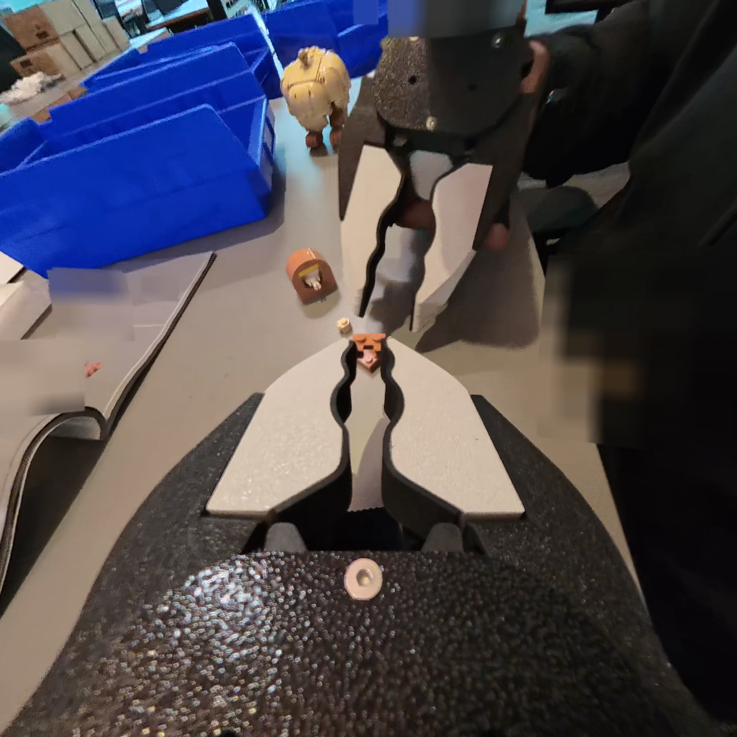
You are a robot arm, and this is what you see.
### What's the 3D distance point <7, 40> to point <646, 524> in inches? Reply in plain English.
I get 141.0 inches.

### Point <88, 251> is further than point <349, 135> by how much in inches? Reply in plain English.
About 6.2 inches further away.

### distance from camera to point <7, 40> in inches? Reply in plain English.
74.0 inches from the camera.

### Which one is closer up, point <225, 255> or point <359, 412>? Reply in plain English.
The closer one is point <359, 412>.

